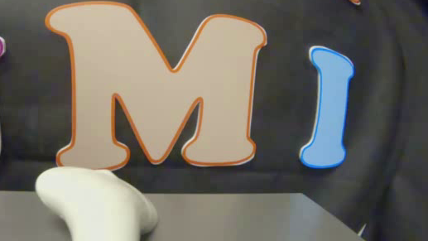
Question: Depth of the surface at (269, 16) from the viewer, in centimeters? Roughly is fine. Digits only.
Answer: 51

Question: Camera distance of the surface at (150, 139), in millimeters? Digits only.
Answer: 441

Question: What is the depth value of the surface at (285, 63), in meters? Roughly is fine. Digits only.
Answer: 0.53

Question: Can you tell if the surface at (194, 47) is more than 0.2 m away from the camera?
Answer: yes

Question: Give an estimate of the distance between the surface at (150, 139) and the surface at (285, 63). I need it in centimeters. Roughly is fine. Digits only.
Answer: 32

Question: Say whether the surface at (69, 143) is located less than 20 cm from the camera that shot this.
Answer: no

